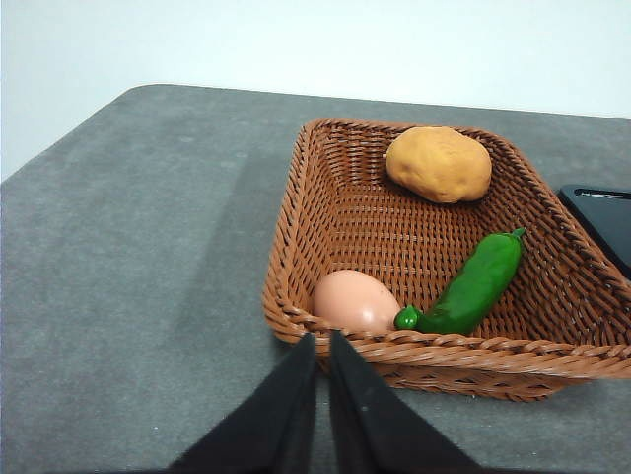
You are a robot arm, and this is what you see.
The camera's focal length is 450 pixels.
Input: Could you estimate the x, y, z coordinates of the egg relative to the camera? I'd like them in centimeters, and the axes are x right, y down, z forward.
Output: (1.8, 3.5, 25.1)
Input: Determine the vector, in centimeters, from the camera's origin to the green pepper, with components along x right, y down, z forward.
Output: (9.4, 3.0, 28.1)
